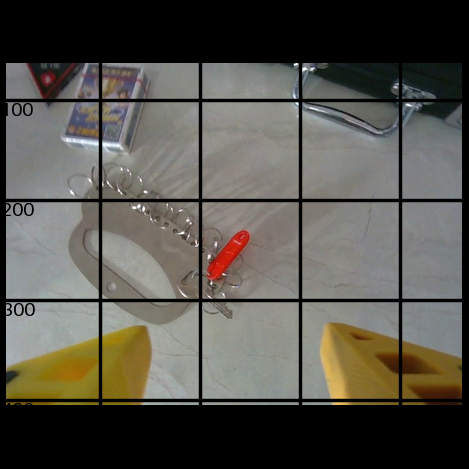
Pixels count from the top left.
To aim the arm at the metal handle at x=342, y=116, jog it 10.1 cm right and 5.8 cm up.
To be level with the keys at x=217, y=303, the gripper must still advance 11.4 cm.
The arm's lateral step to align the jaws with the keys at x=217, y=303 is 1.3 cm left.
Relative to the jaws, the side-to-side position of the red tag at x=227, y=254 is 0.4 cm left.
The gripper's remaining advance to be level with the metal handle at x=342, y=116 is 21.2 cm.
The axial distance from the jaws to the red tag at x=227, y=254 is 12.3 cm.
